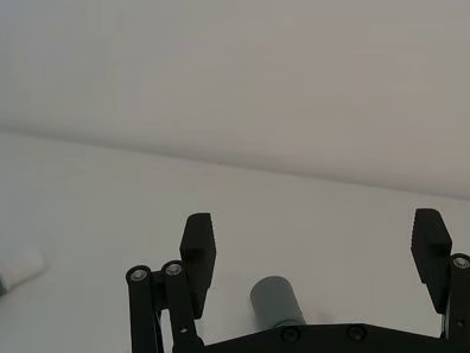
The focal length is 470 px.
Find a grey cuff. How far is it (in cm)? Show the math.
Pixel: (274, 304)
Endpoints: (252, 306), (295, 298)
Size in the image = √((295 - 252)² + (306 - 298)²) = 44 px
True size ≈ 2.6 cm
Depth = focal length · true size / size in the image = 470 · 2.6 / 44 = 27.8 cm
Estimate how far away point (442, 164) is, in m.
0.424
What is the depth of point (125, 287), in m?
0.314
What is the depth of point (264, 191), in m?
0.412
